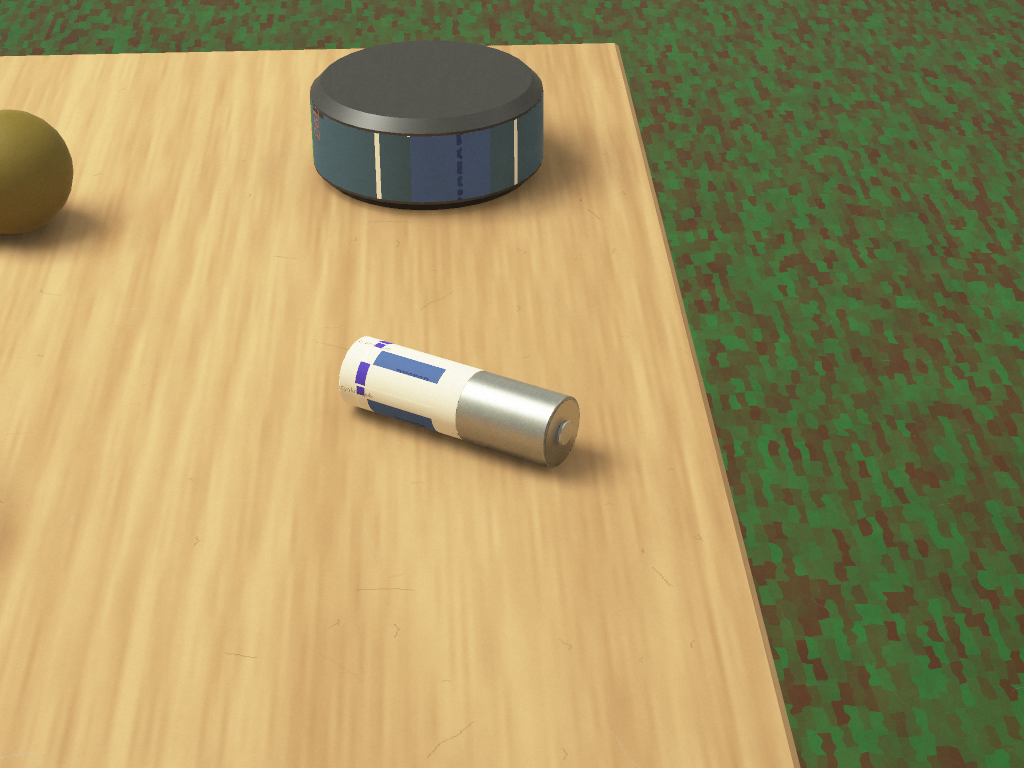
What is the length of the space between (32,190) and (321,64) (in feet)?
0.637

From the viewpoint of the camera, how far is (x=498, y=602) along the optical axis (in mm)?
535

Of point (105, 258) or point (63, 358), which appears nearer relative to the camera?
point (63, 358)

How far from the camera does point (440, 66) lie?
0.766 meters

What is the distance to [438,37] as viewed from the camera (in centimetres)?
356.3

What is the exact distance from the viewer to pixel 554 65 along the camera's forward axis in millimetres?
862

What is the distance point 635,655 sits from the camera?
515mm

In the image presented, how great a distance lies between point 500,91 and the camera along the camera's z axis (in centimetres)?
74.5

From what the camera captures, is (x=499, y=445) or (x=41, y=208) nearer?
(x=499, y=445)

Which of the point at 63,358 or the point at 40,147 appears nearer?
the point at 63,358

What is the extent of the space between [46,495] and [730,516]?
0.623 ft

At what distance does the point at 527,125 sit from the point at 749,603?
0.262 m

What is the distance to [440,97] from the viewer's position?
740 millimetres

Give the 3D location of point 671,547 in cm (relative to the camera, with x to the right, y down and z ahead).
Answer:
(4.3, 4.4, 55.6)

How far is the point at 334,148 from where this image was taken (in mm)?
740

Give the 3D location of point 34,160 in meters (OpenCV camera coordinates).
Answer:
(-0.161, -0.075, 0.702)

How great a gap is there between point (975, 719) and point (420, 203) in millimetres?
1375
